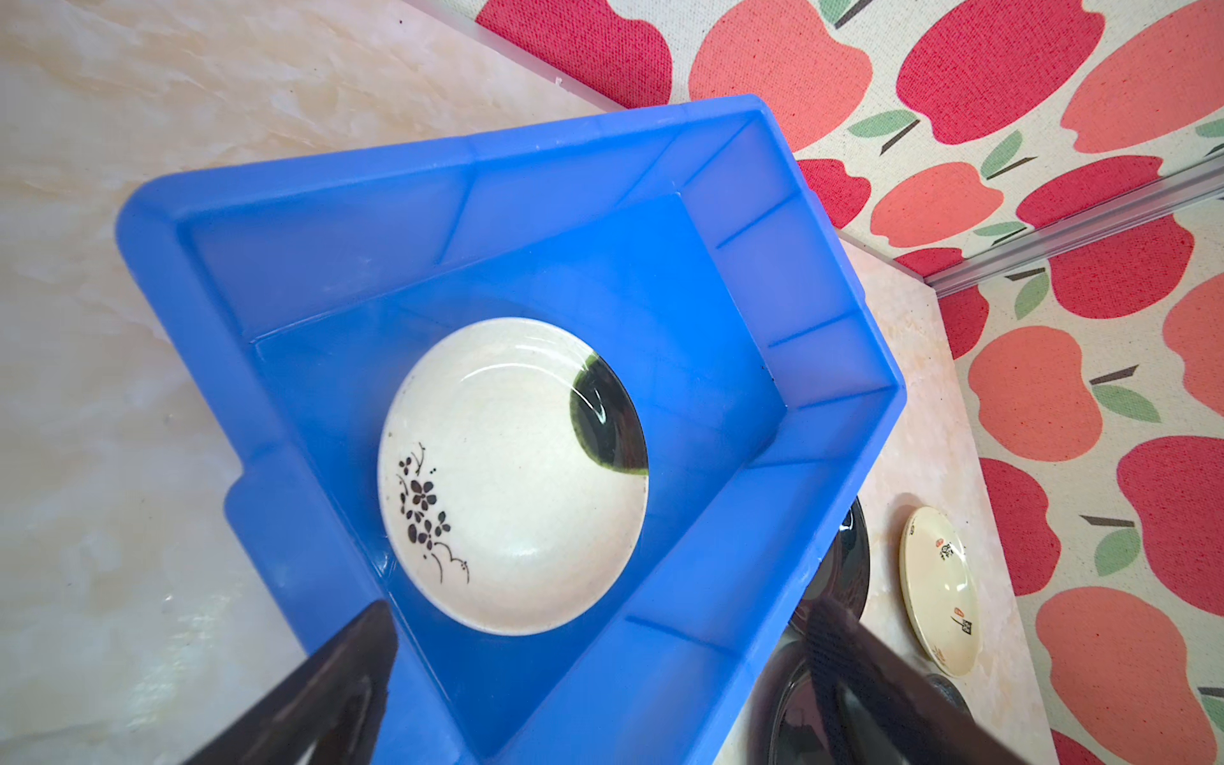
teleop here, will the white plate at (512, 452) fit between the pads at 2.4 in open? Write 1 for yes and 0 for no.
0
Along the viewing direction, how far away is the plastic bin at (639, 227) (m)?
I'd estimate 0.347 m.
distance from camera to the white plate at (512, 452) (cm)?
About 23.8 cm from the camera.
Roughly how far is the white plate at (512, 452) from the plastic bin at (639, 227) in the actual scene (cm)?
Just about 20.4 cm.
